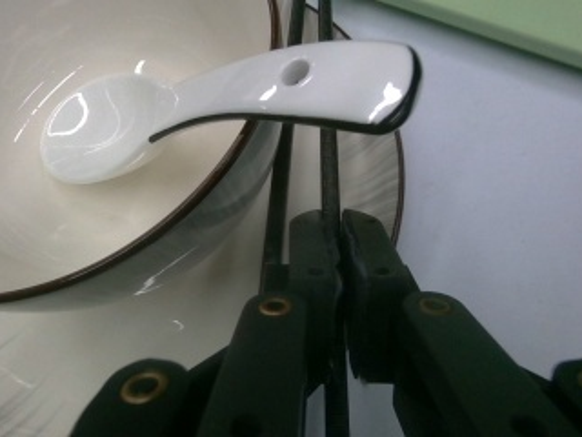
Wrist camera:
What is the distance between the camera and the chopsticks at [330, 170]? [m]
Looks like 0.111 metres.
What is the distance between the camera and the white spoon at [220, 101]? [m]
Looks like 0.081 metres.
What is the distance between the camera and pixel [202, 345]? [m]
Looks like 0.131 metres.
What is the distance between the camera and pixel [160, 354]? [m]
Looks like 0.131 metres.
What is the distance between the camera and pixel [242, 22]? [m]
Looks like 0.108 metres.
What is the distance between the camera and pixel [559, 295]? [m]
Looks like 0.131 metres.
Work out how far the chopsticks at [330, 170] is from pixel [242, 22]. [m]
Best guess: 0.047 metres.
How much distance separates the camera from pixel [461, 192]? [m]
Maybe 0.148 metres.
